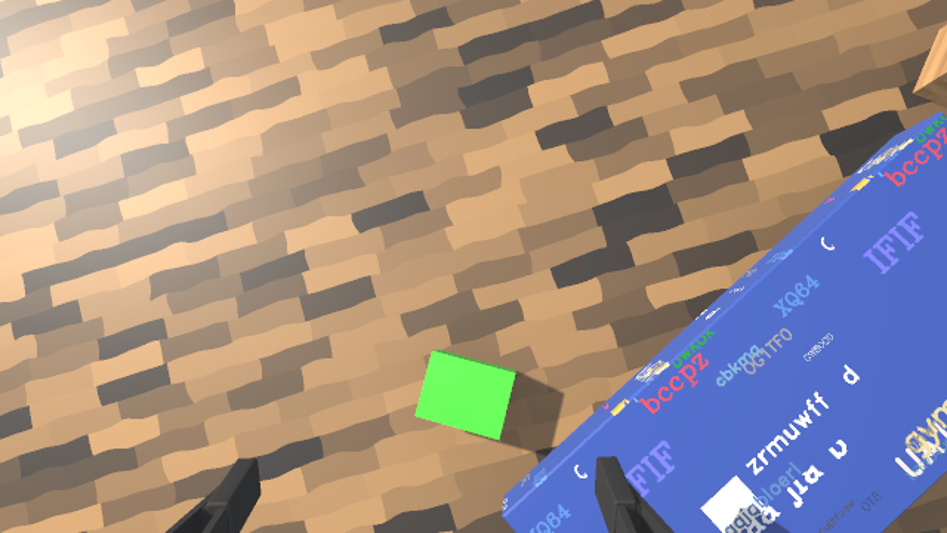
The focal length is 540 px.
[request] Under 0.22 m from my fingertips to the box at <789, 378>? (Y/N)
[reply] Y.
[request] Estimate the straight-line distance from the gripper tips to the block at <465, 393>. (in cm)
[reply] 5.3
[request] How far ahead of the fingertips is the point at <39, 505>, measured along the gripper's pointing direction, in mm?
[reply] 65
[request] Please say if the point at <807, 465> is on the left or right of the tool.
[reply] right
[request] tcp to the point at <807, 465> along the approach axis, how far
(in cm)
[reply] 2.7
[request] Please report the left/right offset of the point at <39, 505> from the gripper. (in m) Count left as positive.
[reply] 0.159
